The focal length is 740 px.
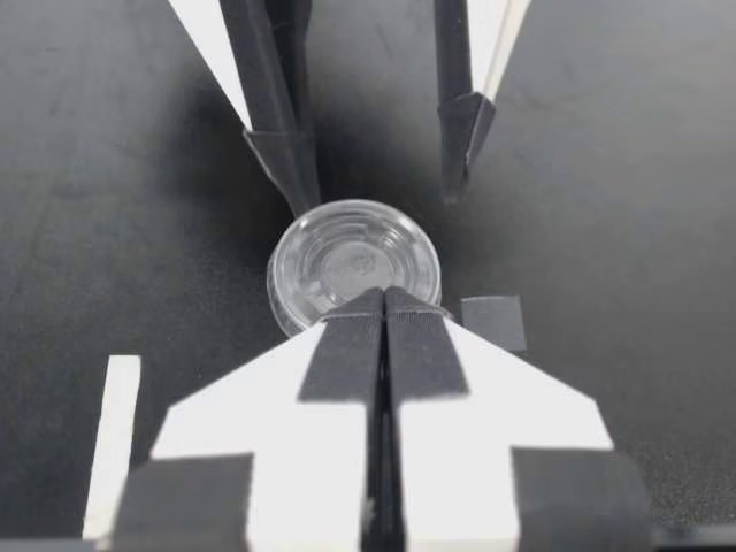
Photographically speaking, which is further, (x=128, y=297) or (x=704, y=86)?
(x=704, y=86)

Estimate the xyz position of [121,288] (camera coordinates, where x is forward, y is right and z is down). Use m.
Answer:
(0.209, -0.077, 0.005)

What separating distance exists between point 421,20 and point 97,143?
0.399 feet

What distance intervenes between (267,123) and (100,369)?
0.283ft

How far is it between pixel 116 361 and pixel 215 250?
1.67 inches

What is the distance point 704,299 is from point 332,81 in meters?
0.141

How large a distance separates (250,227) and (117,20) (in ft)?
0.311

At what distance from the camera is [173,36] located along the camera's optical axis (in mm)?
252

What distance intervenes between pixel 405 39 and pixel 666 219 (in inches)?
4.33

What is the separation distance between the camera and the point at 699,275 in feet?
0.763

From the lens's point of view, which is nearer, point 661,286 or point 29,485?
point 29,485

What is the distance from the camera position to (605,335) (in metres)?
0.219

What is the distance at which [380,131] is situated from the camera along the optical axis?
0.799 ft

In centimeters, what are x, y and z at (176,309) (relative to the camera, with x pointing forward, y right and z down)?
(20.7, -6.1, 1.1)

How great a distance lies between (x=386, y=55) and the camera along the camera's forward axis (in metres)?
0.259

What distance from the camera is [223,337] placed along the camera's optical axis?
20.5 cm

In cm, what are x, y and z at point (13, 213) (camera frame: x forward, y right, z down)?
(21.5, -11.1, -1.7)

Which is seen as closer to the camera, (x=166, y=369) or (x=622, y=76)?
(x=166, y=369)

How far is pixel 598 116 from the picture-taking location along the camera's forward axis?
0.258 meters

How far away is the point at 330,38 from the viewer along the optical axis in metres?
0.259

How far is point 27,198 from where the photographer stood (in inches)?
8.58
